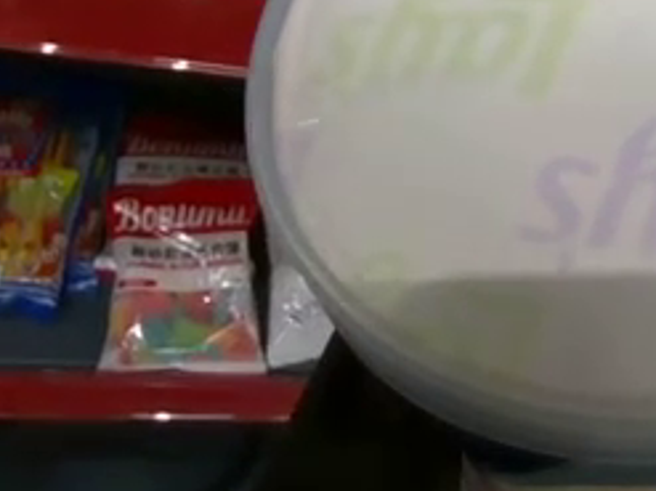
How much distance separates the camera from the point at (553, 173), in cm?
Maybe 6.9 cm.
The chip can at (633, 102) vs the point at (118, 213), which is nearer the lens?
Looks like the chip can at (633, 102).
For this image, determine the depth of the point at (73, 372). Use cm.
76.8 cm or so.
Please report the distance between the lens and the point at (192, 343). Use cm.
Looks like 77.2 cm.
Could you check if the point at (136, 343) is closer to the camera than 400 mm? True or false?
False
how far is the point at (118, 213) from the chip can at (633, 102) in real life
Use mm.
It comes to 763 mm.
